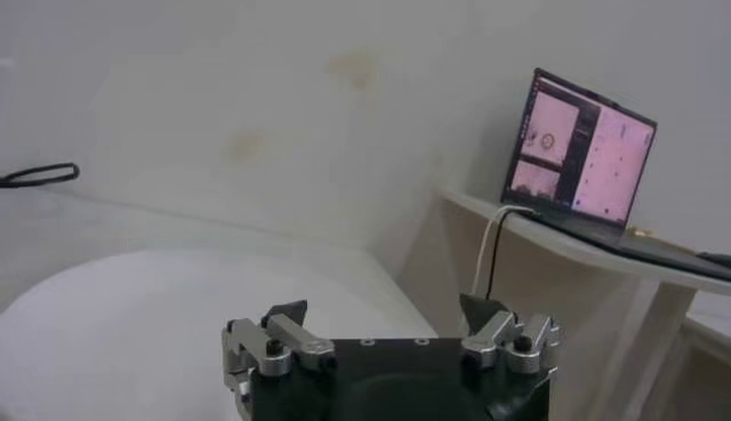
Estimate the distance between the camera and the point at (x=659, y=256).
A. 329 mm B. 524 mm
B.
How much more depth does the point at (x=556, y=273) have than the point at (x=11, y=150)?
A. 808 mm B. 568 mm C. 399 mm
C.
how far away is the laptop @ (x=583, y=149) from the camera in this shot
A. 794 mm B. 478 mm
A.
how far away is the point at (x=631, y=310) from the camera in this shot
A. 1086 mm B. 350 mm C. 617 mm
A.
what is distance of the point at (x=27, y=167) to the camera
A. 847 mm B. 571 mm
B.
Find the depth of the point at (x=95, y=265).
A. 114 mm B. 200 mm C. 65 mm D. 353 mm
D.
What depth would a depth sensor at the camera report for the point at (x=605, y=78)?
A. 5128 mm B. 864 mm C. 1565 mm D. 2832 mm
B.
